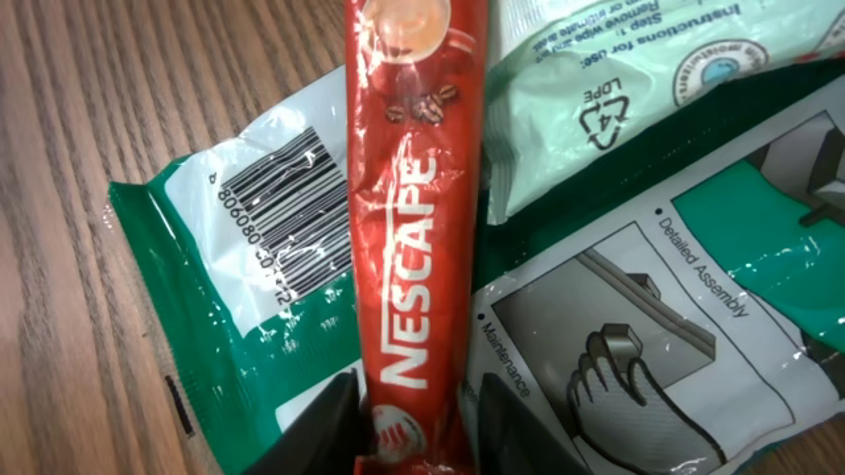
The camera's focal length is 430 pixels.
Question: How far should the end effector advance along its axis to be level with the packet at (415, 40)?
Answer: 1.3 cm

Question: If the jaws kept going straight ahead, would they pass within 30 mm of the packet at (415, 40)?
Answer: no

